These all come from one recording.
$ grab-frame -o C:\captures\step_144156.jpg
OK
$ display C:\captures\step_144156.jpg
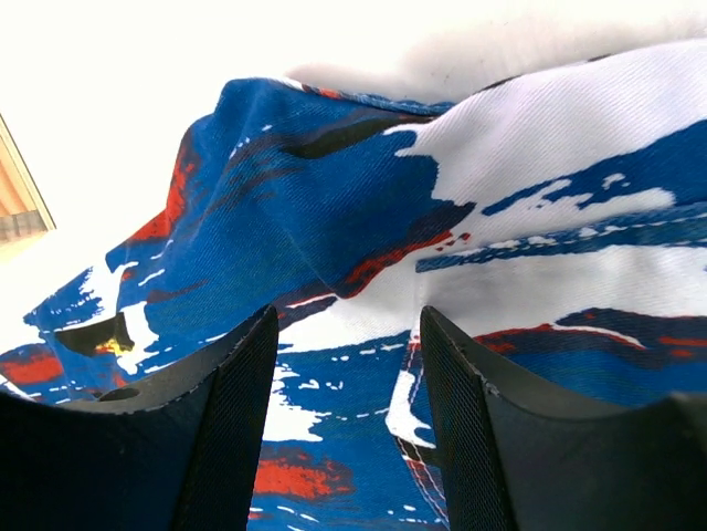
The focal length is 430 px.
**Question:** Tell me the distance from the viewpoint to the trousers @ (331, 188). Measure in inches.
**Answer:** 5.0 inches.

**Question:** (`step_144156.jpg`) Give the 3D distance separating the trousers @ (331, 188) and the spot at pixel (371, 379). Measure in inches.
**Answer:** 3.3 inches.

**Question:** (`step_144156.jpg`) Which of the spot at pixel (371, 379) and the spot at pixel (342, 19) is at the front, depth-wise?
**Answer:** The spot at pixel (342, 19).

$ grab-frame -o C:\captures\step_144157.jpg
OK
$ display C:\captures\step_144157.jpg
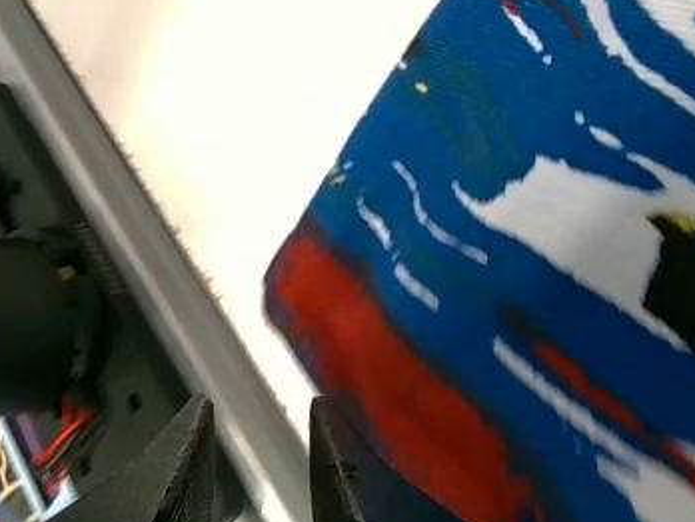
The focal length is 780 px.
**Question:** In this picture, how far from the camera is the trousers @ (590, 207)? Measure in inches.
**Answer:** 5.5 inches.

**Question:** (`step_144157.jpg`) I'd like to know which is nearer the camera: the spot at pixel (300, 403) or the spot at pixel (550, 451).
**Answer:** The spot at pixel (550, 451).

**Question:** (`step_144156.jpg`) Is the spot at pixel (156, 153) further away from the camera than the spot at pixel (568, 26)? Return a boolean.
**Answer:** True

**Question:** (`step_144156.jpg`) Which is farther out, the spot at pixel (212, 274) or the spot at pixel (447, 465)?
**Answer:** The spot at pixel (212, 274).

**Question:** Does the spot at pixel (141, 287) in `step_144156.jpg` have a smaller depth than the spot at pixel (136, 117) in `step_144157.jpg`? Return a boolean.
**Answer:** True

